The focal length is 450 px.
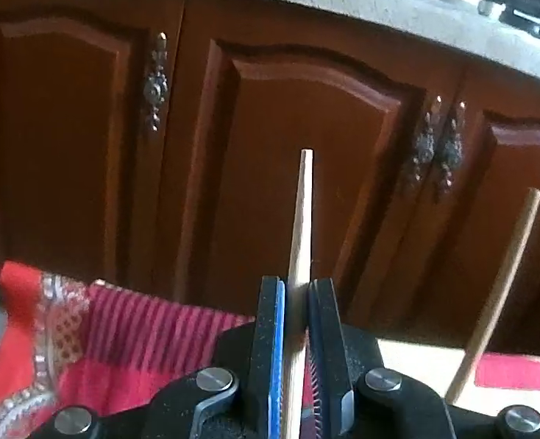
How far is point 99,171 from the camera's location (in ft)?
2.283

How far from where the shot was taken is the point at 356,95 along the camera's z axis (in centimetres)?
60.5

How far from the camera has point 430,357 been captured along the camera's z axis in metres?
0.317

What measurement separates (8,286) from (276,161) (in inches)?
17.33

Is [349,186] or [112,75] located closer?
[112,75]

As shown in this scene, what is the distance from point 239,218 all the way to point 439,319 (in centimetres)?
42.1

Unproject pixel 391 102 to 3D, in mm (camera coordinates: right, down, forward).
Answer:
(170, -163, 607)

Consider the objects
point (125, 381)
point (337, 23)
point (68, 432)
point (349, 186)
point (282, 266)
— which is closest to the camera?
point (68, 432)

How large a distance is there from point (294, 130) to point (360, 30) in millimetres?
170

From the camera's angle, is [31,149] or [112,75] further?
[31,149]

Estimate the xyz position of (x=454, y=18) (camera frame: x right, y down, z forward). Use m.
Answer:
(0.240, -0.261, 0.517)

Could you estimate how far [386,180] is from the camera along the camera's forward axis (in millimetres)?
668

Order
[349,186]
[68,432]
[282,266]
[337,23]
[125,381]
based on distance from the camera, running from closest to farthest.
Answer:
1. [68,432]
2. [125,381]
3. [337,23]
4. [349,186]
5. [282,266]

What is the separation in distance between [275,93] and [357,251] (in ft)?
0.963

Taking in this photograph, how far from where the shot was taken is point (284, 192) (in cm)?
69.2

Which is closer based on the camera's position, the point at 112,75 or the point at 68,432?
the point at 68,432

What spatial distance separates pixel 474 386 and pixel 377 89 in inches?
16.79

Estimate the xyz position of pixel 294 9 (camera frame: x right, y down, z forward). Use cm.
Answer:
(3.0, -27.3, 54.7)

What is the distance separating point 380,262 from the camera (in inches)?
29.30

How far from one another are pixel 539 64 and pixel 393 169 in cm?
27.1

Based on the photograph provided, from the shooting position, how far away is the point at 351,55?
575 mm

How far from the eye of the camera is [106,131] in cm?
65.9

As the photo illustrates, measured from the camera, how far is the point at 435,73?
57.6 cm
